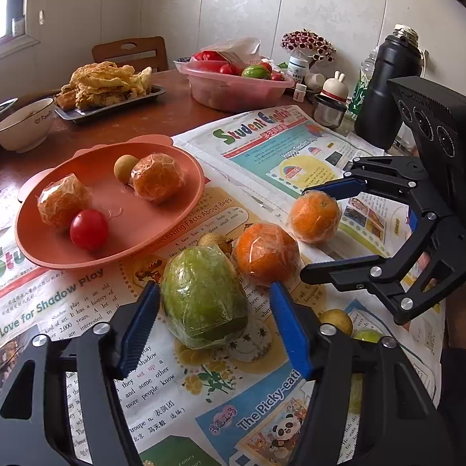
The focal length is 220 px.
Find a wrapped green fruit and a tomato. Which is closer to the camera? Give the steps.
Wrapped green fruit: pixel (202, 295), depth ≈ 9.1 cm
Tomato: pixel (89, 229), depth ≈ 12.9 cm
Compare the depths: 9.1 < 12.9
Closer: wrapped green fruit
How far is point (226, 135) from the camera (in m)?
0.267
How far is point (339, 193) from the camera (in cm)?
17.1
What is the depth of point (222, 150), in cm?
24.7
